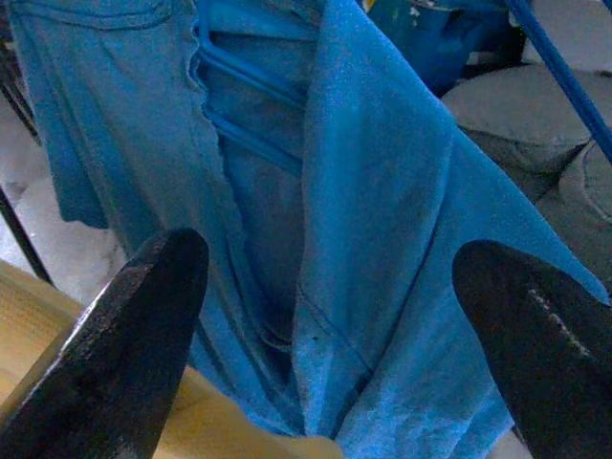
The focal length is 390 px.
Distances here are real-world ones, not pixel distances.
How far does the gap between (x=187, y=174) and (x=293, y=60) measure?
6.7 cm

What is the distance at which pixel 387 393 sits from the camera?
19.3cm

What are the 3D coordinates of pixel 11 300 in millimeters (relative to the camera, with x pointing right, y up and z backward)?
(-79, -19, -103)

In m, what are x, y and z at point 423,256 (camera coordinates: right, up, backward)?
(0.045, -0.011, -0.155)

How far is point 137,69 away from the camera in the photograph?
0.511 feet

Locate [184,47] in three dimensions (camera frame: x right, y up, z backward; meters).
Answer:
(-0.049, 0.070, -0.150)

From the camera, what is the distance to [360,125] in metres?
0.14

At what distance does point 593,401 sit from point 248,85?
14.1 centimetres

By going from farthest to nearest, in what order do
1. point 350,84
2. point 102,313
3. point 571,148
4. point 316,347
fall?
point 571,148, point 316,347, point 350,84, point 102,313

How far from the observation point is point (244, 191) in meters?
0.17

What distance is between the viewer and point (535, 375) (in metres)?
0.07

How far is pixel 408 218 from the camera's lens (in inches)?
5.96

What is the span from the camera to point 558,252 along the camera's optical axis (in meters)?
0.14

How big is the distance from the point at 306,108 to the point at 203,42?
51 millimetres

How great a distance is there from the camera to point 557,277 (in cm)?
7.4

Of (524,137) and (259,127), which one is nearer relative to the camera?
(259,127)

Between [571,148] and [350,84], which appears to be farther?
[571,148]

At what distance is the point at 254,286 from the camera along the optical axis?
201 mm

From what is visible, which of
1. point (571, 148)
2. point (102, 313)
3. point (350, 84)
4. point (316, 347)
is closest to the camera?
point (102, 313)

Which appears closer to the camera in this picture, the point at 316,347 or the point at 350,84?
the point at 350,84

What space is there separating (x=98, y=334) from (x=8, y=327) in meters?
0.06

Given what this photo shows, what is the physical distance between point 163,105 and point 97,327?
0.405ft

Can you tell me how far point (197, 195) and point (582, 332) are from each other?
0.497ft
